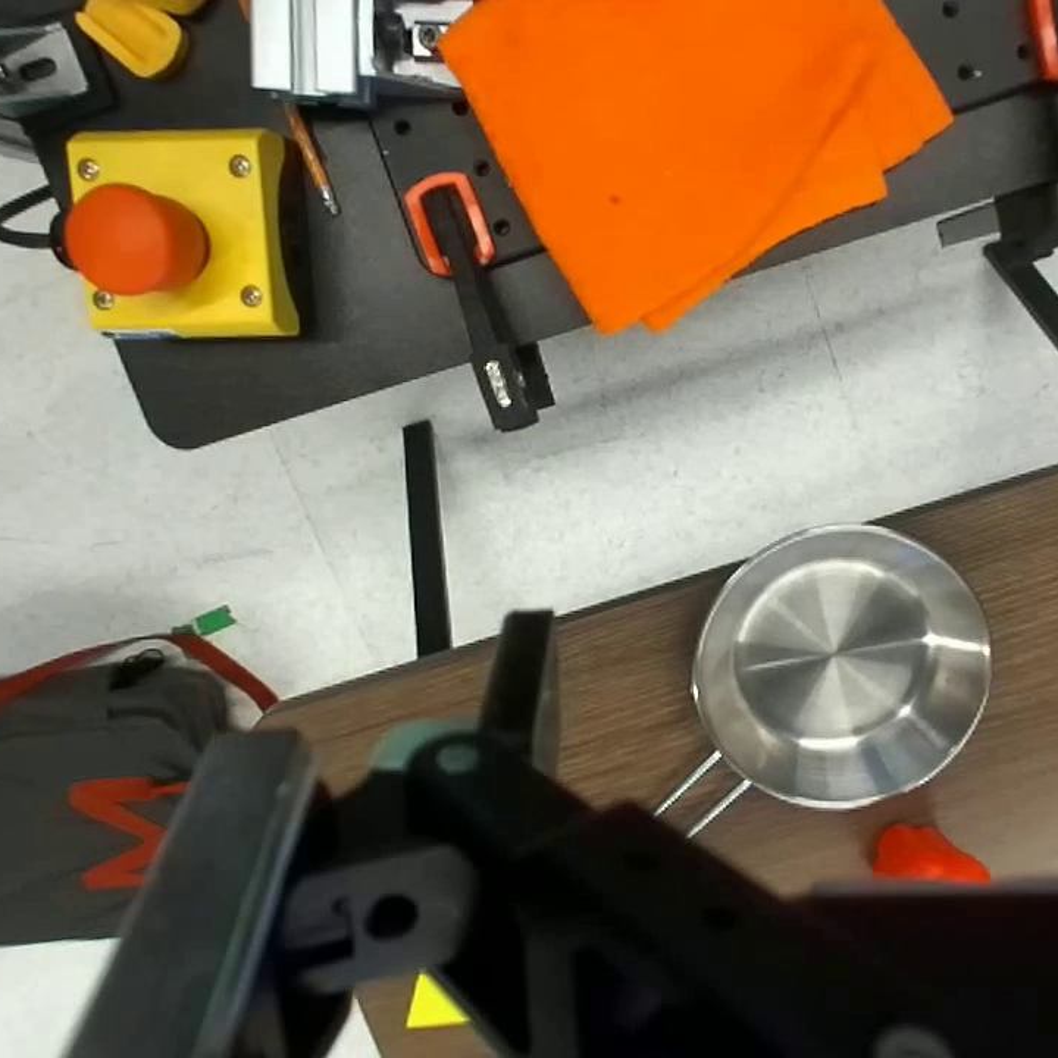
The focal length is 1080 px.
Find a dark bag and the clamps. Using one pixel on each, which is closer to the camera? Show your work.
Dark bag: at (2, 794), depth: about 105.2 cm
Clamps: at (473, 301), depth: about 46.8 cm
Compare the depths: 46.8 < 105.2
Closer to the camera: clamps
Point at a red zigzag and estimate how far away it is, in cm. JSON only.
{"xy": [116, 800], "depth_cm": 106.9}
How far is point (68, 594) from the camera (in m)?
1.19
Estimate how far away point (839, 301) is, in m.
1.15
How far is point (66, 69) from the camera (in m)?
0.45
